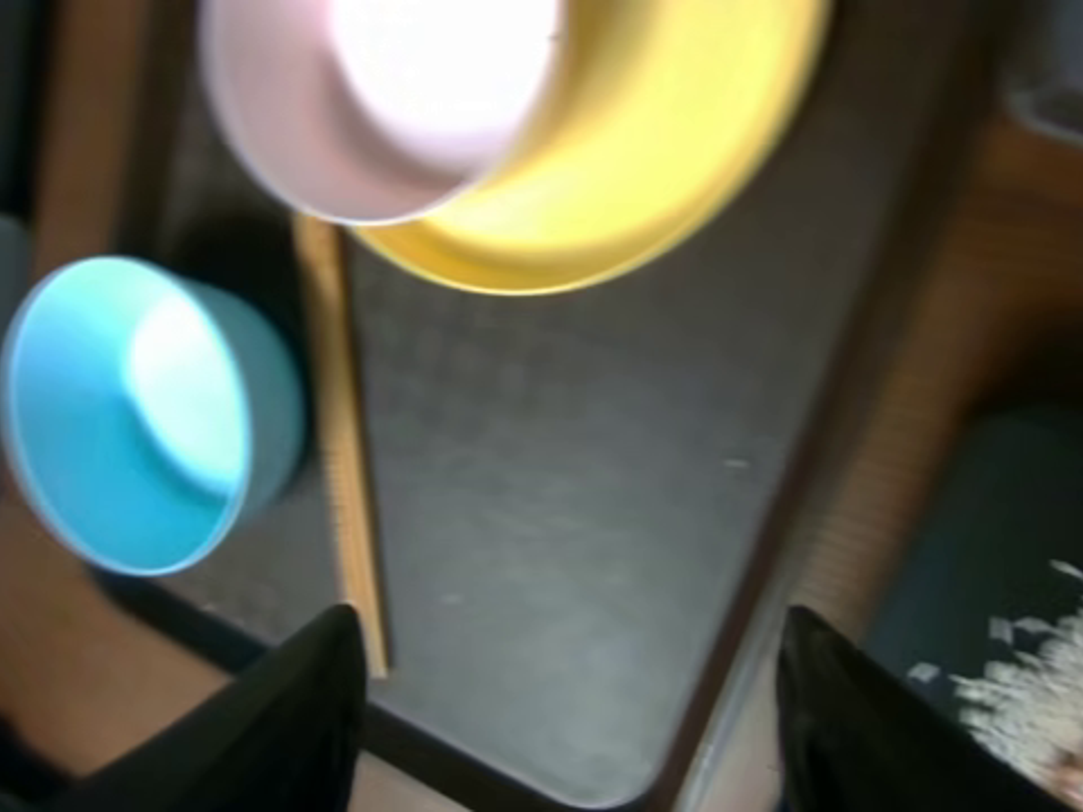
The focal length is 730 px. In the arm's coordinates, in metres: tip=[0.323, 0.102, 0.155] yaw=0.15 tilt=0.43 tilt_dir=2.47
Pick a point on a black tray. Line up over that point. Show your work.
Black tray: pixel (596, 416)
Going straight down, the gripper lands at: (708, 454)
Gap right in the image: about -0.039 m
Gap up in the image: about 0.011 m
Image right, in the arm's axes = (cos(yaw), sin(yaw)) = (cos(0.15), sin(0.15)) = (0.989, 0.149)
Image up, in the arm's axes = (-sin(yaw), cos(yaw)) = (-0.149, 0.989)
Move = gap right * image right + gap up * image up = -0.039 * (0.989, 0.149) + 0.011 * (-0.149, 0.989) = (-0.040, 0.005) m
New position = tip + move = (0.323, 0.102) + (-0.040, 0.005) = (0.283, 0.107) m
Distance to move = sqrt((-0.040)^2 + 0.005^2) = 0.040 m
Lined up to begin with (within 0.02 m)? 0.040 >= 0.02, so no
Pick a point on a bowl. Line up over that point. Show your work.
Bowl: pixel (150, 386)
Going straight down, the gripper lands at: (708, 454)
Gap right in the image: about -0.245 m
Gap up in the image: about 0.014 m
Image right, in the arm's axes = (cos(yaw), sin(yaw)) = (cos(0.15), sin(0.15)) = (0.989, 0.149)
Image up, in the arm's axes = (-sin(yaw), cos(yaw)) = (-0.149, 0.989)
Move = gap right * image right + gap up * image up = -0.245 * (0.989, 0.149) + 0.014 * (-0.149, 0.989) = (-0.244, -0.023) m
New position = tip + move = (0.323, 0.102) + (-0.244, -0.023) = (0.079, 0.079) m
Distance to move = sqrt((-0.244)^2 + (-0.023)^2) = 0.245 m
Lined up to begin with (within 0.02 m)? 0.245 >= 0.02, so no
